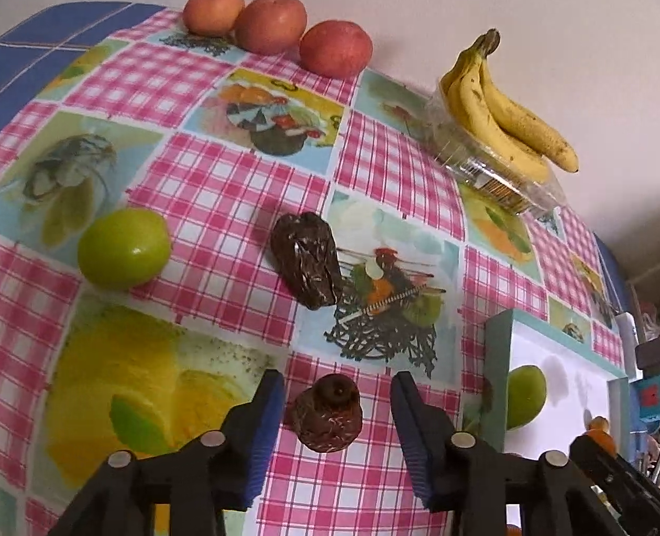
Find the real distance, not the image one, between the checked tablecloth at <223, 176> and the point at <601, 264>. Use metres. Number only.
0.603

Find the difference in distance from the camera, the point at <601, 264> versus the point at <135, 316>. Use metres. Number only.
0.285

The point at <502, 365> farther than the point at <77, 391> by? Use metres. Number only.
0.077

Find the depth of the dark wrinkled fruit at <327, 414>. Use metres. Number only.
0.113

Verify: the checked tablecloth at <223, 176> has smaller depth from the camera than the point at <220, 47>. Yes or no?
yes

what depth is the point at <482, 391> at
Use metres. Number only.
0.201

How far does the point at <449, 270> sit from the dark wrinkled fruit at <327, 414>? Use metres. Number only.
0.164

